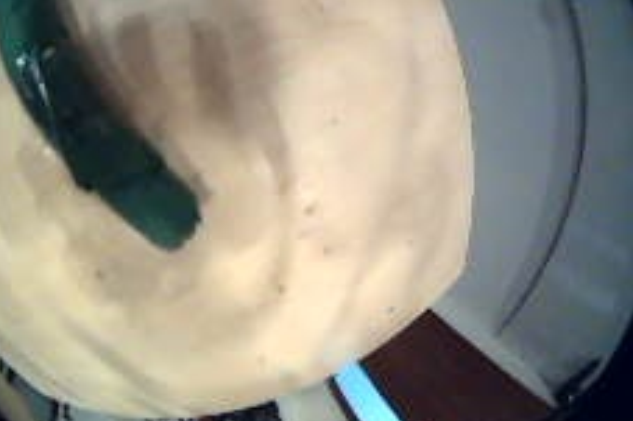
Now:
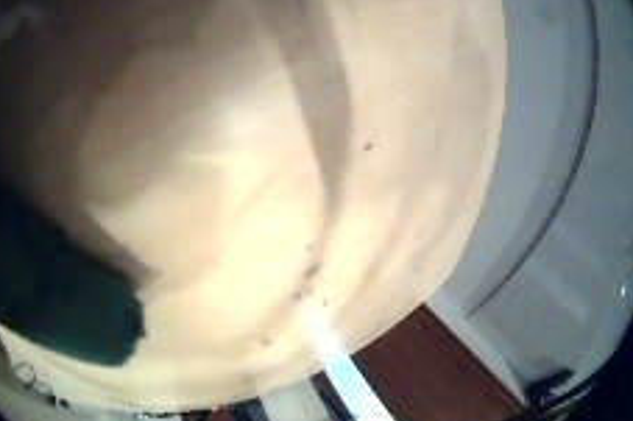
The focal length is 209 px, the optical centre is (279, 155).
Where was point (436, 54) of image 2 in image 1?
[372, 74]
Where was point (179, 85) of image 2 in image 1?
[237, 97]
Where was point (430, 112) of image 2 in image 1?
[374, 110]
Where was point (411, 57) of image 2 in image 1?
[351, 79]
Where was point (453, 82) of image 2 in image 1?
[391, 90]
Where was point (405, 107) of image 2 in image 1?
[352, 107]
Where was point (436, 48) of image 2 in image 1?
[371, 71]
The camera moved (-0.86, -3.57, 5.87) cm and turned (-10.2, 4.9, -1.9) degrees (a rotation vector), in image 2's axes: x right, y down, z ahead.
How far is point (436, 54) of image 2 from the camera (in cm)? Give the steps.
In image 1: (372, 74)
Lens distortion: too large to triangulate
Depth by eye ≈ 6.8 cm
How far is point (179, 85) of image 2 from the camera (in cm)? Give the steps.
In image 1: (237, 97)
Lens distortion: too large to triangulate
Depth by eye ≈ 4.3 cm
